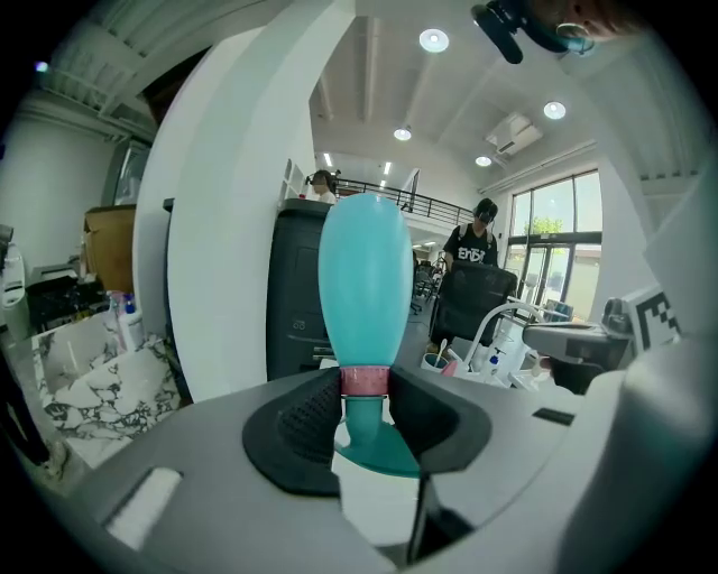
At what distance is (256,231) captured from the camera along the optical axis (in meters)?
0.432

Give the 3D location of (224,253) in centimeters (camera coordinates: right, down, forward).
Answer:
(-31.3, -7.4, 32.4)

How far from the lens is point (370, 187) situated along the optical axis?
17.421 feet

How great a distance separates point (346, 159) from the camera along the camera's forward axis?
192.74 inches

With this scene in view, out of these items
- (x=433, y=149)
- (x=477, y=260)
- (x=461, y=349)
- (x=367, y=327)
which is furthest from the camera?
(x=433, y=149)

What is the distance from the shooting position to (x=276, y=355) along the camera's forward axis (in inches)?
25.78

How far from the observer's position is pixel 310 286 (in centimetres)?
63.4

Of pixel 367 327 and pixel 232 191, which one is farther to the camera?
pixel 232 191

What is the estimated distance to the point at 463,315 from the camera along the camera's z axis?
1179 mm

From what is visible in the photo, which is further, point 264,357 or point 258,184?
point 264,357

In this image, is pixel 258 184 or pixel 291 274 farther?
pixel 291 274

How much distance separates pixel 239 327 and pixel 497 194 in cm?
774.3

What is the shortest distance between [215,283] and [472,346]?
726 millimetres

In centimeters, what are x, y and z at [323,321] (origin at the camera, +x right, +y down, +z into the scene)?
(-15.2, 14.3, 67.0)

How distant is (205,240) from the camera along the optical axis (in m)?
0.302

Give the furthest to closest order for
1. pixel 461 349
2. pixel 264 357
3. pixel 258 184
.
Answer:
pixel 461 349
pixel 264 357
pixel 258 184

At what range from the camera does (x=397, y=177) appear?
5.205 meters

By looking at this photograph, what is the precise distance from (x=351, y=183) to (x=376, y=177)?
0.889 m

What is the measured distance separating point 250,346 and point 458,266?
4.199 feet

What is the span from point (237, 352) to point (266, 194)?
0.479 meters

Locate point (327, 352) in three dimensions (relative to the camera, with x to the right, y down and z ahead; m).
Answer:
(-0.147, 0.289, 0.697)

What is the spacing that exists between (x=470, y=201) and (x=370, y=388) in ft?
23.417

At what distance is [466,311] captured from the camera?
3.818 ft
